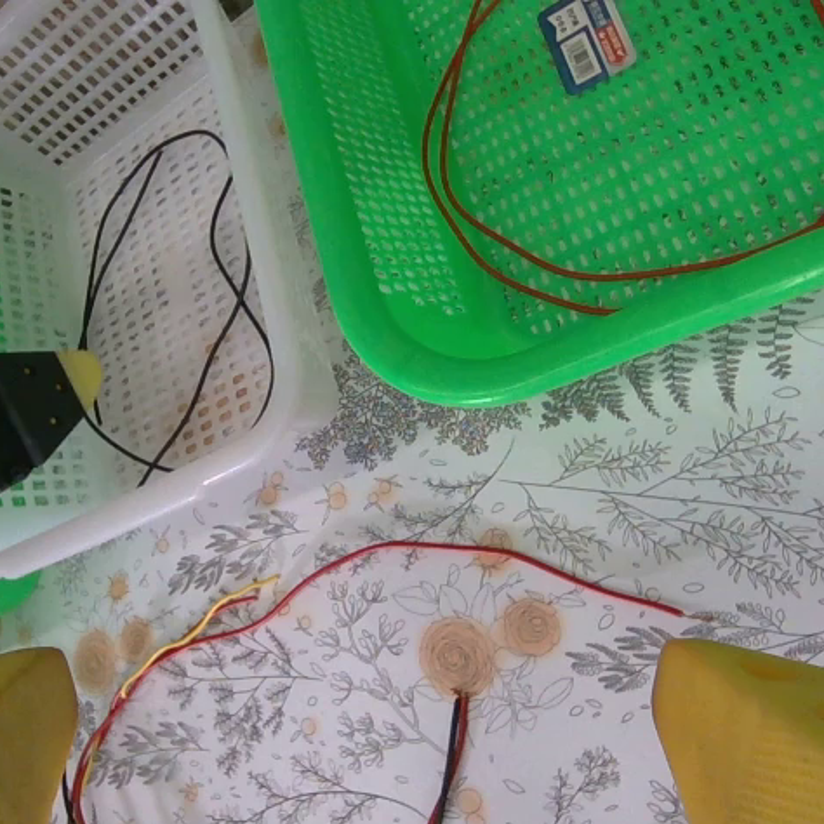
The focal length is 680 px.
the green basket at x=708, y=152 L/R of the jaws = right
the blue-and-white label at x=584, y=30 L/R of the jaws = right
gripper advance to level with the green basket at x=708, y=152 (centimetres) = 26
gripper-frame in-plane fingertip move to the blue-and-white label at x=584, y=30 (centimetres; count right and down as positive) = 12, -10
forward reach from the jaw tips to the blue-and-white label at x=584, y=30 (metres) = 0.32
